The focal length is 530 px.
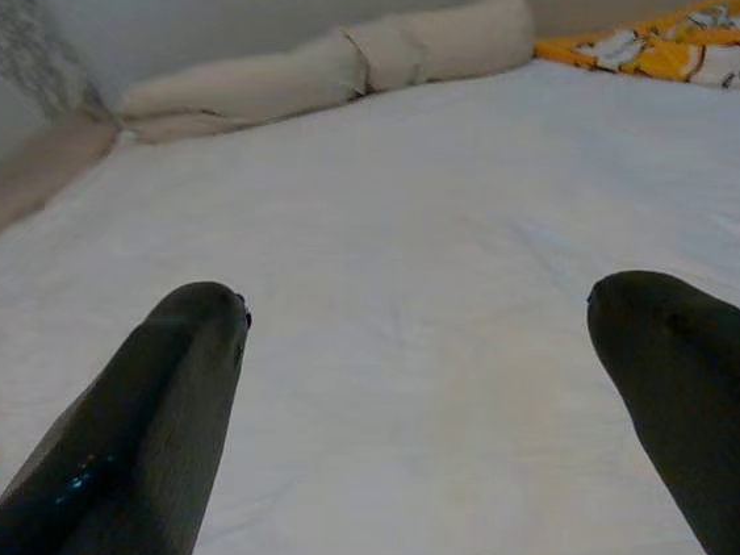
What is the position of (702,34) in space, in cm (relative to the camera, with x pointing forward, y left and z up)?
(85.8, -54.8, 39.9)

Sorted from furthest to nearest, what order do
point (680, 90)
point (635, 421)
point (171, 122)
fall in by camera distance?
1. point (171, 122)
2. point (680, 90)
3. point (635, 421)

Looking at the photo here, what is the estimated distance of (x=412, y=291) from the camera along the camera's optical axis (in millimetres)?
448

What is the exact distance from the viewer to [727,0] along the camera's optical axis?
3.874 feet

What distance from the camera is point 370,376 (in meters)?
0.365

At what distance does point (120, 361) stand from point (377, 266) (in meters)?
0.423

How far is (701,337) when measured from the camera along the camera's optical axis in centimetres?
7.4

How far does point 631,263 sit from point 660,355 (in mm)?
380

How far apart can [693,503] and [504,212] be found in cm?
48.1

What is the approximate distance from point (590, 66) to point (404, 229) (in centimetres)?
65.6

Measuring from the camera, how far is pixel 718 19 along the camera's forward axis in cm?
107.2

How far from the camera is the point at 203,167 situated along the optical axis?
861mm

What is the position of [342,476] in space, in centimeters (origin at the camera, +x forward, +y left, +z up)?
(29.9, 1.5, -11.1)

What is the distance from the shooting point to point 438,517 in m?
0.268

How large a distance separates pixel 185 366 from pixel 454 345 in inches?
12.42

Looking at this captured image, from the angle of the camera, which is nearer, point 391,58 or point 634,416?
point 634,416

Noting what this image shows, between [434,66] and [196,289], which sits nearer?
[196,289]

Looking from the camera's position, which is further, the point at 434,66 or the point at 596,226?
the point at 434,66

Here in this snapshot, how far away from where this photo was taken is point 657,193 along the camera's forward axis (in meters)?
0.513

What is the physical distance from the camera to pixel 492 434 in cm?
30.5

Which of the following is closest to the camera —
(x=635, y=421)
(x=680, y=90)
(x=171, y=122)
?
(x=635, y=421)

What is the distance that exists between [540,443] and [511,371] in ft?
0.196

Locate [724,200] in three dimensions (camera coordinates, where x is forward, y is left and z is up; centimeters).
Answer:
(48.1, -32.6, 7.1)
